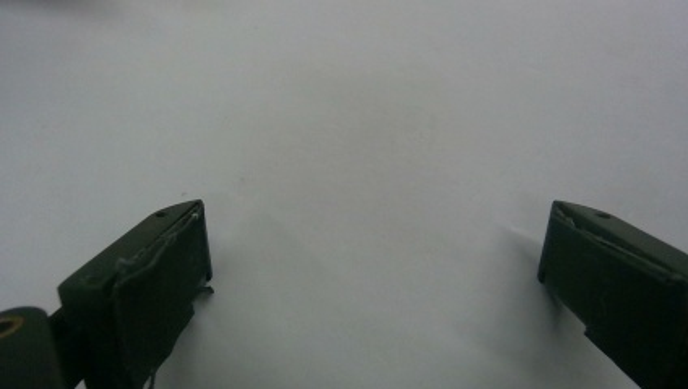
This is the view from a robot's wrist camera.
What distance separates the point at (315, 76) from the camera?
5.2 inches
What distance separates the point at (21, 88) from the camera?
5.1 inches
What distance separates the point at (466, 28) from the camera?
5.8 inches
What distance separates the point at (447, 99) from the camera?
5.0 inches
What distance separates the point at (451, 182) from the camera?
4.5 inches
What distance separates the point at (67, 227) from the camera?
4.1 inches
